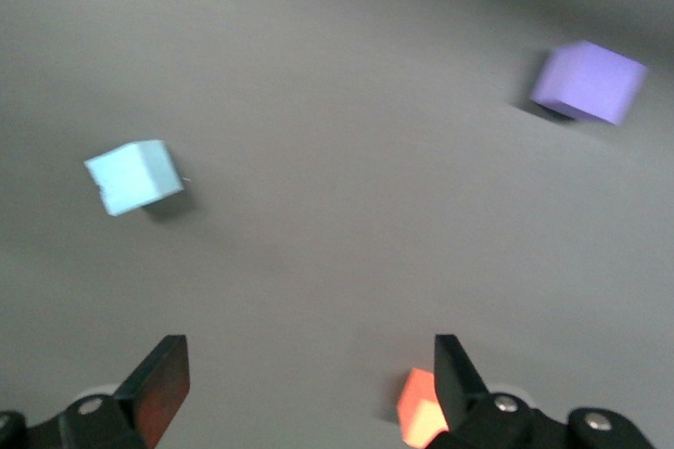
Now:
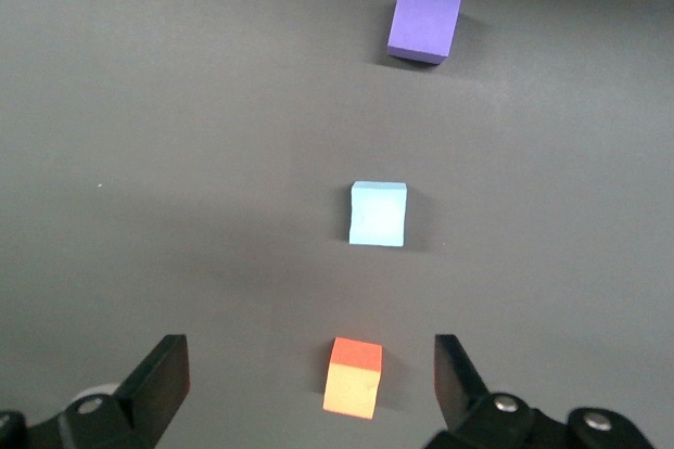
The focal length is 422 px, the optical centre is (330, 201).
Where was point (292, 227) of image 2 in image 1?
[392, 255]
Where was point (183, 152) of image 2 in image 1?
[291, 160]
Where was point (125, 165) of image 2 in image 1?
[219, 162]
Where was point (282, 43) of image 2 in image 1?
[425, 67]
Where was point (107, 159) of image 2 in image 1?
[199, 153]
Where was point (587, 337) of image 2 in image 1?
[645, 393]
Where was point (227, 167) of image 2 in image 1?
[336, 184]
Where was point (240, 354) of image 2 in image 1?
[307, 375]
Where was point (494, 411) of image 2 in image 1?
on the gripper
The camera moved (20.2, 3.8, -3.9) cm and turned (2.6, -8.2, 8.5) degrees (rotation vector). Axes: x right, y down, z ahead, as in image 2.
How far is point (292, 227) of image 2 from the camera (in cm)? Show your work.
Match in image 1: (392, 255)
Lens distortion: small
Without the rotation = (392, 255) rotated by (-2.6, 8.2, -8.5) degrees = (465, 262)
Shift in x = 465 - 292 = 173 px
Pixels from centre = 465 - 330 = 135 px
Depth = (focal length * move right - pixels from centre * move ahead) / shift = (422 * 20.2 - 135 * (-3.9)) / 173 = (8524.4 - (-526.5)) / 173 = 9050.9 / 173 = 52.3 cm
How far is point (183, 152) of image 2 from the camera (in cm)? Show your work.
Match in image 1: (291, 160)
Lens distortion: small
Without the rotation = (291, 160) rotated by (-2.6, 8.2, -8.5) degrees = (347, 181)
Shift in x = 347 - 183 = 164 px
Pixels from centre = 347 - 330 = 17 px
Depth = (focal length * move right - pixels from centre * move ahead) / shift = (422 * 20.2 - 17 * (-3.9)) / 164 = (8524.4 - (-66.3)) / 164 = 8590.7 / 164 = 52.4 cm
